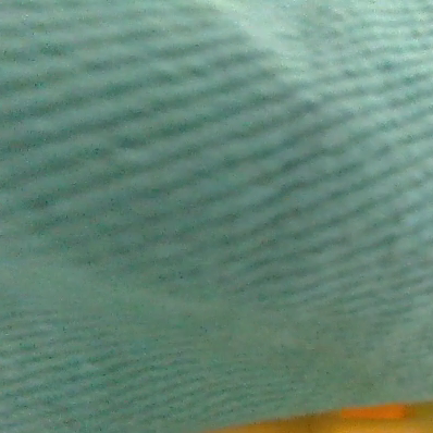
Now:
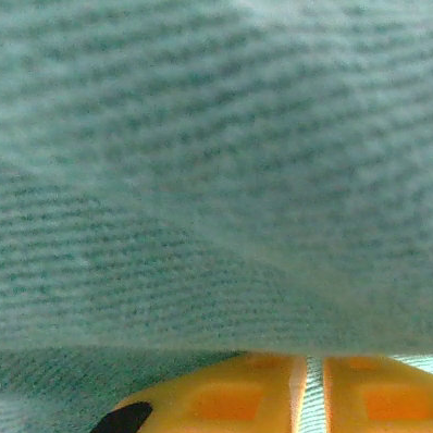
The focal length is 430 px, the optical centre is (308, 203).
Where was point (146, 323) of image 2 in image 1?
moved
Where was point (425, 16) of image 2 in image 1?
moved
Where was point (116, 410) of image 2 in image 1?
on the gripper
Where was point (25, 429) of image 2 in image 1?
out of view
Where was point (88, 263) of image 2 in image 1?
moved
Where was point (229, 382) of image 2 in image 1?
moved
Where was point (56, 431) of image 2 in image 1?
out of view
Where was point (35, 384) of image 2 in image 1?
out of view
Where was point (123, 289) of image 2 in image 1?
moved
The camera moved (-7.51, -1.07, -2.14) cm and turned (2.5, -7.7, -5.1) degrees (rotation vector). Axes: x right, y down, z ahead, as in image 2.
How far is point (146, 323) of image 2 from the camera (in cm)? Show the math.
Same point in image 1: it moved, so can't triangulate
Depth by eye ≈ 5.9 cm
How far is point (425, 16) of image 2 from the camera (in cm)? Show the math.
Same point in image 1: it moved, so can't triangulate
Depth by eye ≈ 5.2 cm
